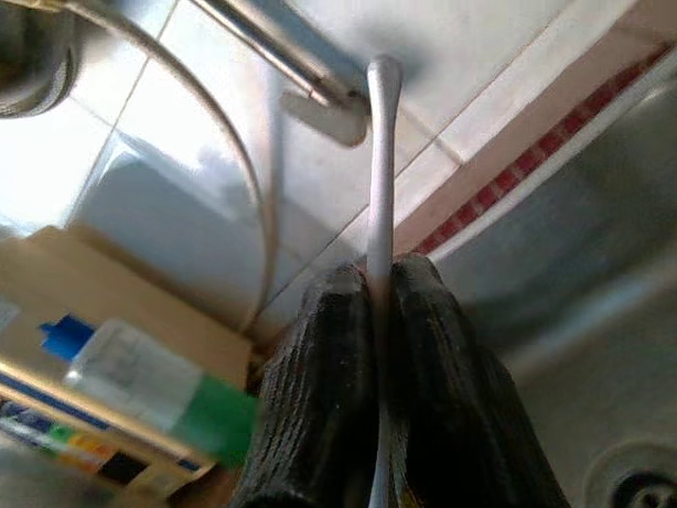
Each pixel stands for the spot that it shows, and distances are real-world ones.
**Question:** Straight-line distance, point (75,269) to point (29,31)?
**Answer:** 205 mm

**Question:** Let me know whether point (75,269) is farther from the camera than 200 mm. (Y/N)
**Answer:** Y

**Question:** Determine the distance from point (216,244) to point (648,134).
**Answer:** 384 mm

**Question:** how far point (561,30) from point (537,82)
**Answer:** 38 mm

**Question:** Could you figure out which of point (29,31) and point (216,244) is farther away?
**Answer:** point (216,244)

**Question:** For this photo, is point (117,144) or point (648,134) closer to the camera?
**Answer:** point (648,134)

